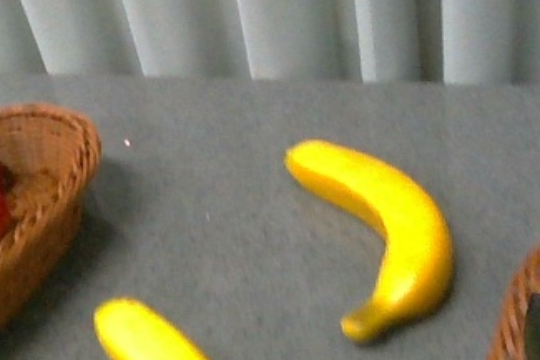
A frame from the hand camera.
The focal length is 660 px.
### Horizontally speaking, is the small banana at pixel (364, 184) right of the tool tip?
yep

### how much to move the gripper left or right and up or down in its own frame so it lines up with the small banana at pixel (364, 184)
It's 10.7 cm right and 15.1 cm down.

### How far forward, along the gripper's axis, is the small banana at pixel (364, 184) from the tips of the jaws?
28.3 cm from the fingertips.

